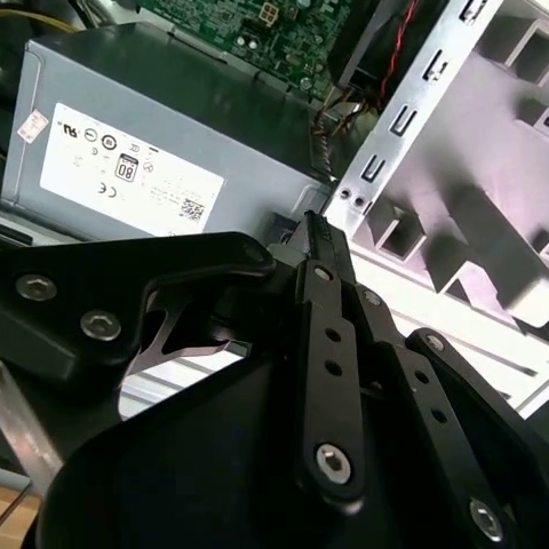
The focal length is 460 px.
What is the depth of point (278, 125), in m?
0.249
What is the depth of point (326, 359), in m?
0.087
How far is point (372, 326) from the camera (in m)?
0.113
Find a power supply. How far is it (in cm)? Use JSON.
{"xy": [148, 160], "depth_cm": 20.3}
